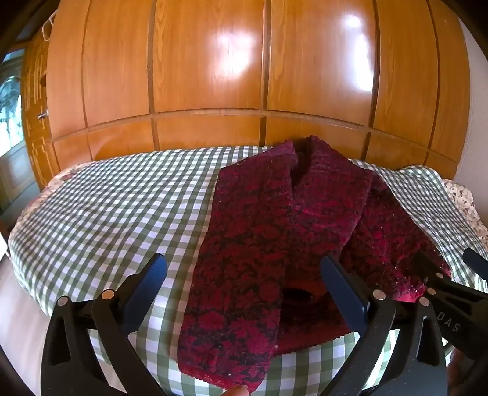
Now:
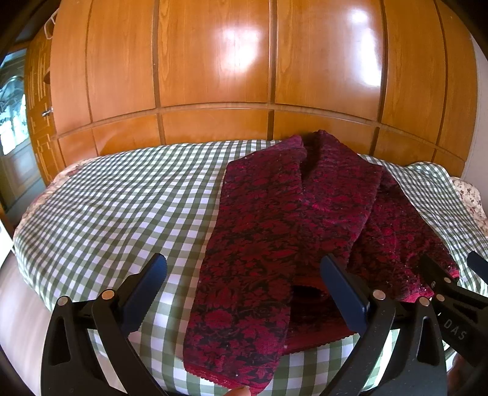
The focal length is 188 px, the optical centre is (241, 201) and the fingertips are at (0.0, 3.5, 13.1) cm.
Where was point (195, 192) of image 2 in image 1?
[188, 198]
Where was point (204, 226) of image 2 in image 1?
[196, 231]
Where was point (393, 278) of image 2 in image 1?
[382, 280]
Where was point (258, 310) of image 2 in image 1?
[249, 312]
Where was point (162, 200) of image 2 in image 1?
[155, 205]
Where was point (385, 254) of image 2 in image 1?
[375, 256]
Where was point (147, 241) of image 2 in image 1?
[141, 245]
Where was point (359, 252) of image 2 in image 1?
[349, 255]
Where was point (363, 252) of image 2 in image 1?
[353, 255]
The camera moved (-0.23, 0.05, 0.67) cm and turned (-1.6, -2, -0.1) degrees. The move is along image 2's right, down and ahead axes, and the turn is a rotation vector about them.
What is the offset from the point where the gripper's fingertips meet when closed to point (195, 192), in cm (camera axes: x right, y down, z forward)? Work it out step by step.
In image 1: (188, 198)
Lens distortion: small
Corrected for the turn = (188, 198) rotated by (1.6, 2, 0.1) degrees = (195, 193)
Shift in y = 193 − 192 = 1 px, too small to triangulate
Depth ≈ 36.3 cm
Right of the camera ≈ -9.2 cm
Down from the camera ≈ -1.7 cm
Offset = (right, down, depth) − fingertips = (-9.2, -1.7, 36.3) − (0.0, 3.5, 13.1) = (-9.2, -5.2, 23.2) cm
If I closed now, would that point be between the fingertips? no
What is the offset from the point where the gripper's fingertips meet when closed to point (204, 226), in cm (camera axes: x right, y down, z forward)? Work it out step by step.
In image 1: (196, 231)
Lens distortion: small
Corrected for the turn = (196, 231) rotated by (1.6, 2, 0.1) degrees = (203, 225)
Shift in x = 203 − 204 = -1 px, too small to triangulate
Depth ≈ 29.1 cm
Right of the camera ≈ -5.9 cm
Down from the camera ≈ 3.9 cm
Offset = (right, down, depth) − fingertips = (-5.9, 3.9, 29.1) − (0.0, 3.5, 13.1) = (-5.9, 0.4, 16.0) cm
If I closed now, would that point be between the fingertips? no
